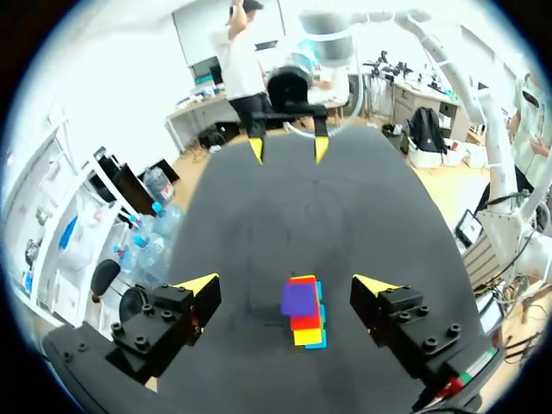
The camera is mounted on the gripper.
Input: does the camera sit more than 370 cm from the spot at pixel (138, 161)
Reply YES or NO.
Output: NO.
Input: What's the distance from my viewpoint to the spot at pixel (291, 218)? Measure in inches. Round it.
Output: 16 in.
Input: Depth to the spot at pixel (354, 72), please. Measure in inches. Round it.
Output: 71 in.
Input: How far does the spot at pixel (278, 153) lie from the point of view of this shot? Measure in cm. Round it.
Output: 58 cm.
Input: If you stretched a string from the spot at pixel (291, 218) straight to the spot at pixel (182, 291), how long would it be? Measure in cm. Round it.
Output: 34 cm.
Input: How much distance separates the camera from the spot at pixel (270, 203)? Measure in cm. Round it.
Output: 44 cm.
